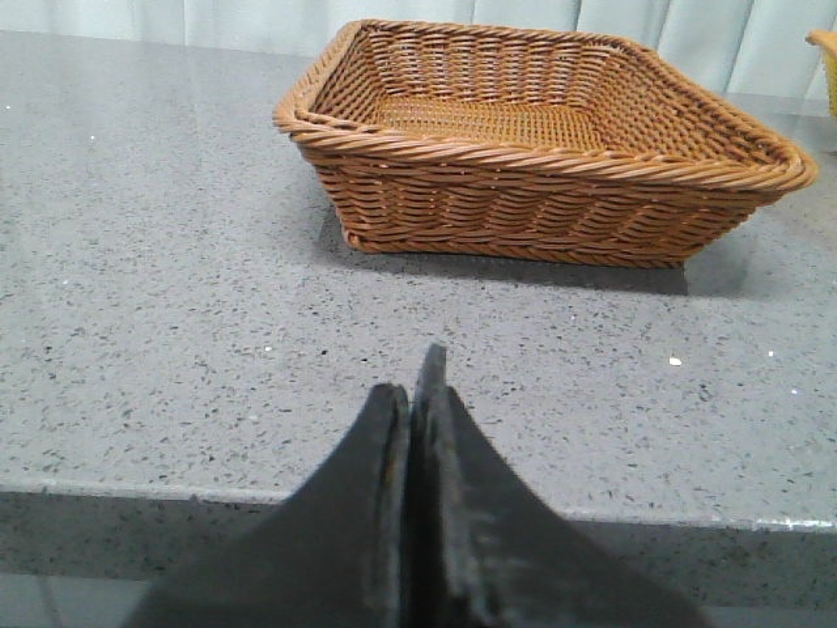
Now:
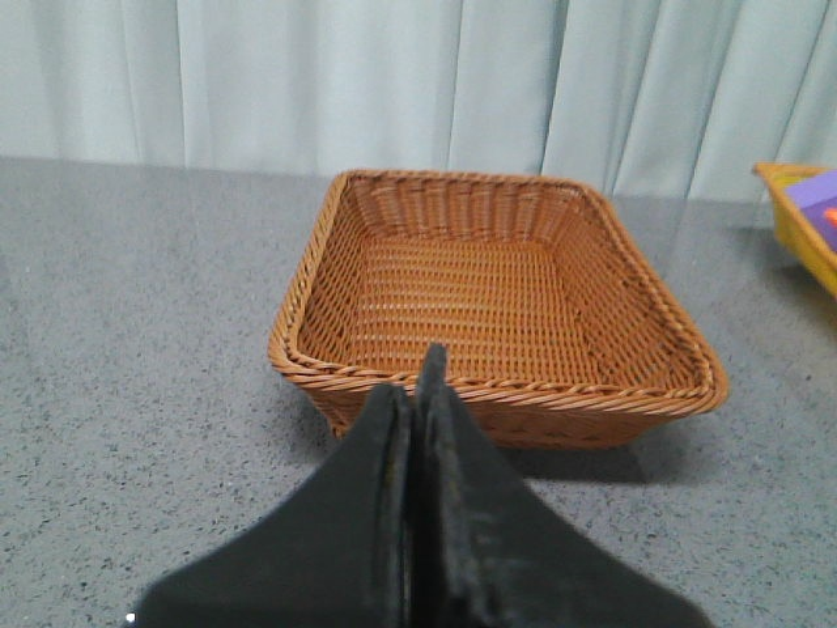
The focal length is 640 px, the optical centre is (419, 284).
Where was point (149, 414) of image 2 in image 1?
[136, 218]
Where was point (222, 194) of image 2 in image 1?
[225, 65]
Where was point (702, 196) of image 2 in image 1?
[743, 91]
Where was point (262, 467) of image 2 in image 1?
[266, 265]
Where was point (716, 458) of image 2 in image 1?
[788, 280]
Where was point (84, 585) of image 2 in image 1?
[49, 351]
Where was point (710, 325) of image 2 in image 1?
hidden
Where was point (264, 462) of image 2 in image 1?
[269, 261]
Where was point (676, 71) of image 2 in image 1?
out of view
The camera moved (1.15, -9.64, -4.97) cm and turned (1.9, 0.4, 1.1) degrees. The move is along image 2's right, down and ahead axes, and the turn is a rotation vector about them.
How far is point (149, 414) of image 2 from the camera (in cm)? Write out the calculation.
Same point in image 1: (136, 218)
Lens distortion: small
With the camera's turn undone = (136, 218) rotated by (-1.9, -0.4, -1.1) degrees = (130, 245)
Parallax in y = 245 - 414 = -169 px
Pixels from centre = 245 - 284 = -39 px
Depth = (focal length · move down - pixels from centre · move ahead) / parallax = (640 · (-9.64) - (-39) · (-4.97)) / (-169) = (-6169.6 - 193.83) / (-169) = -6363.43 / (-169) = 37.7 cm
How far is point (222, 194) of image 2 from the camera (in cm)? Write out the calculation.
Same point in image 1: (225, 65)
Lens distortion: small
With the camera's turn undone = (225, 65) rotated by (-1.9, -0.4, -1.1) degrees = (218, 92)
Parallax in y = 92 - 194 = -102 px
Pixels from centre = 92 - 284 = -192 px
Depth = (focal length · move down - pixels from centre · move ahead) / parallax = (640 · (-9.64) - (-192) · (-4.97)) / (-102) = (-6169.6 - 954.24) / (-102) = -7123.84 / (-102) = 69.8 cm
